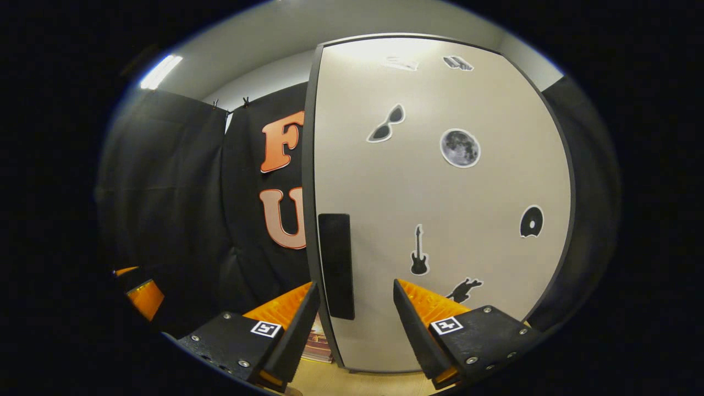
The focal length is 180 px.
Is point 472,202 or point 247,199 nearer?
point 472,202

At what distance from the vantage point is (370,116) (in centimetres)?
19.0

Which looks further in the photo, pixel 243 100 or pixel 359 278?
pixel 243 100

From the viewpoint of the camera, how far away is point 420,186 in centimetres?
17.9

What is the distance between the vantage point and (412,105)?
0.175m

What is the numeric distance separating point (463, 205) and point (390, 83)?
0.197 m

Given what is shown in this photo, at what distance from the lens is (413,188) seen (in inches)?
7.12

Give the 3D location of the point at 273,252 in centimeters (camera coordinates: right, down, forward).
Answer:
(-35.7, 25.6, 70.6)

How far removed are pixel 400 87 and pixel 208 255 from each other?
98.4cm

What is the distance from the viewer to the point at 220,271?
648 millimetres

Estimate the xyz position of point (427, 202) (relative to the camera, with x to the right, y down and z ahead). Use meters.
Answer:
(0.079, 0.000, 0.177)

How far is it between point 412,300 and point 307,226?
0.161 metres

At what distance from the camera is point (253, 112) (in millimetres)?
858

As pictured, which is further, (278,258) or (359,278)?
(278,258)

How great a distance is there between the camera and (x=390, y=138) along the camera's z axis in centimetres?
18.5

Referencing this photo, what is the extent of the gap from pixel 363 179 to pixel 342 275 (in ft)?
0.402

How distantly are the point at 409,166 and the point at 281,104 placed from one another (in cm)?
94.3

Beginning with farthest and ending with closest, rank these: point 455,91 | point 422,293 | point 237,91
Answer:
point 237,91, point 455,91, point 422,293

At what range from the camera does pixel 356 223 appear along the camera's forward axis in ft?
0.662

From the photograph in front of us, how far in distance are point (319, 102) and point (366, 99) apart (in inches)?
2.62

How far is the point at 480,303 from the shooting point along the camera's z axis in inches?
6.08

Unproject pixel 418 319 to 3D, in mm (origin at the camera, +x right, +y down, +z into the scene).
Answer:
(36, 74, 73)

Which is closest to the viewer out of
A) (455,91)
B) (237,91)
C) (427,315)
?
(427,315)
